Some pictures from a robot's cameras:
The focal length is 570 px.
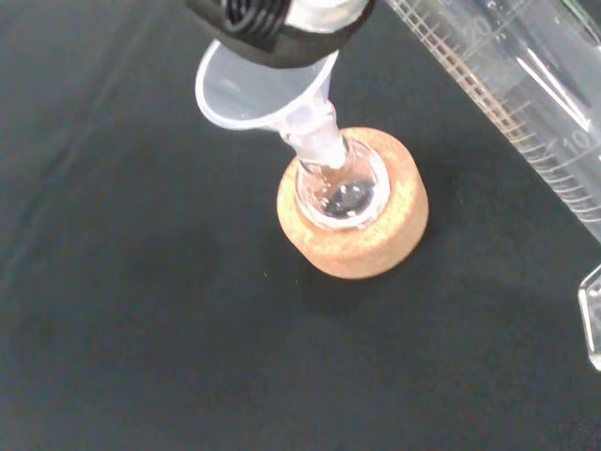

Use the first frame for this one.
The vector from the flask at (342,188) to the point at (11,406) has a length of 254 mm.
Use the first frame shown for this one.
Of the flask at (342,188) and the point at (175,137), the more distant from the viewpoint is the point at (175,137).
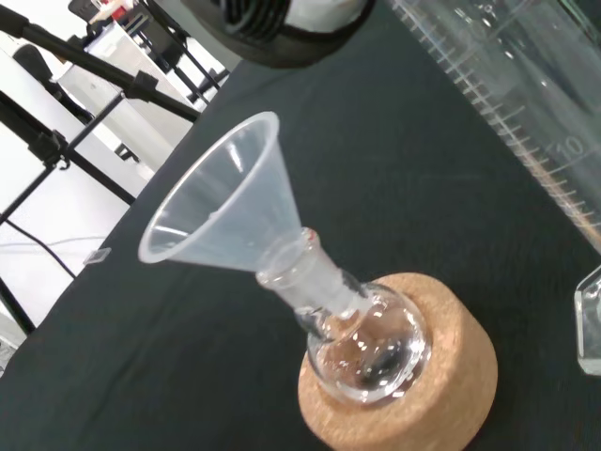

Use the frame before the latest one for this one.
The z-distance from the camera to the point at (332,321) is 310 mm.
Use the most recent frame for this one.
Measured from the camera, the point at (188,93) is 3916 mm away.
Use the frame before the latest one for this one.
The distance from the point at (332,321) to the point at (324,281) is 24 mm.
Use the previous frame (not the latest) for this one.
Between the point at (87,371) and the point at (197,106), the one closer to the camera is the point at (87,371).
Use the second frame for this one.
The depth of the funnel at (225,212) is 164 mm.
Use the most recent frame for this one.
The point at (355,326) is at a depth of 222 mm.
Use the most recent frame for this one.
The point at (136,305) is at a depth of 500 mm.
